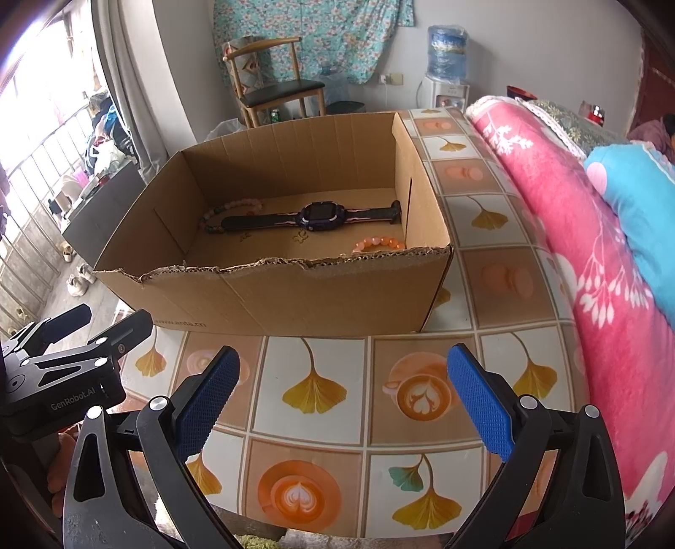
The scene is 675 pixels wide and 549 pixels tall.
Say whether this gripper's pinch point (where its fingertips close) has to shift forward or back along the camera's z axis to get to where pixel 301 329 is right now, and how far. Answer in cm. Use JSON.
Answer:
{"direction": "forward", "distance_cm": 8.5}

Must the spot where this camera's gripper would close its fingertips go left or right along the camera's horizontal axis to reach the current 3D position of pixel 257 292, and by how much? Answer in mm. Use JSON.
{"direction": "left", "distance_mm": 59}

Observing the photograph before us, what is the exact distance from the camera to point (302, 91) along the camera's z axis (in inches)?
39.63

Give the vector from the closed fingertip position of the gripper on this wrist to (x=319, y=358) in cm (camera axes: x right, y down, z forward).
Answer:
(-2.3, 3.3, 8.7)

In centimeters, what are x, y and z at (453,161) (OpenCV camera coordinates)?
(17.8, -19.1, 36.9)

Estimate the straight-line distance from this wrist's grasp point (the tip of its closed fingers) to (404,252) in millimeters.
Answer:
58

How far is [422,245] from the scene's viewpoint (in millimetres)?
193

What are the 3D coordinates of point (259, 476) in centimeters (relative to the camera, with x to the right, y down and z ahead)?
(-6.9, 16.1, 15.7)

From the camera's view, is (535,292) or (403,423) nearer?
(403,423)

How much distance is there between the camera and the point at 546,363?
0.175 meters

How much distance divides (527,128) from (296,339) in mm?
583

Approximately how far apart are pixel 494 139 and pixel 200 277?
59.1 cm

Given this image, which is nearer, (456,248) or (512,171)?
(456,248)

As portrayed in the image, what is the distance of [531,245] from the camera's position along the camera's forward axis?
9.83 inches

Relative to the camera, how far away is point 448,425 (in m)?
0.170

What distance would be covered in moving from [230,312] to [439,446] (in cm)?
19.7

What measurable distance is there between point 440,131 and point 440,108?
0.158m

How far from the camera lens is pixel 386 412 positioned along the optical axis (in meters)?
0.184

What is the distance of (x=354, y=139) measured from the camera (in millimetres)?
284

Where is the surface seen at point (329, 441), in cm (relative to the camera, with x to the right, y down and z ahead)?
(-1.2, 12.7, 17.4)

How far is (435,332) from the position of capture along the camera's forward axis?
219 millimetres

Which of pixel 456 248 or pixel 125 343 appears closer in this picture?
pixel 125 343

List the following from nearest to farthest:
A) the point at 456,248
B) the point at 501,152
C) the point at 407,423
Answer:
the point at 407,423 < the point at 456,248 < the point at 501,152

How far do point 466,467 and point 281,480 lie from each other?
145 mm

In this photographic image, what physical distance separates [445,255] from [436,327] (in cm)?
10.9

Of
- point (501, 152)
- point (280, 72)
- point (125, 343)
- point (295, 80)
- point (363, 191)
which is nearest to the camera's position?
point (125, 343)

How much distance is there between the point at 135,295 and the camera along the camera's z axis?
17.9 cm
